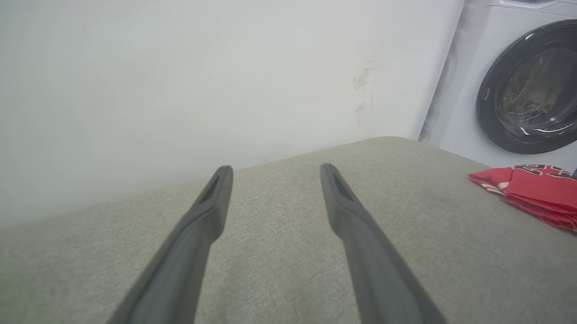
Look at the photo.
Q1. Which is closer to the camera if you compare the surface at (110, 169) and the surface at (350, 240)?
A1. The surface at (350, 240)

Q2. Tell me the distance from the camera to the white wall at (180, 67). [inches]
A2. Around 15.4 inches

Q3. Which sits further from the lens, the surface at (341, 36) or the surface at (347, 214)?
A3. The surface at (341, 36)

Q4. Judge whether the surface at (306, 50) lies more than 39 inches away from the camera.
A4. No

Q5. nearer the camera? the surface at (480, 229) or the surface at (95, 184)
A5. The surface at (480, 229)

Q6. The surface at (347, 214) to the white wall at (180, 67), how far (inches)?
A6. Around 16.5 inches

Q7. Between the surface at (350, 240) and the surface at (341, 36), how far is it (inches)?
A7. Around 24.0 inches

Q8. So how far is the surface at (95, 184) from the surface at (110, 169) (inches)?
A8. Around 1.4 inches

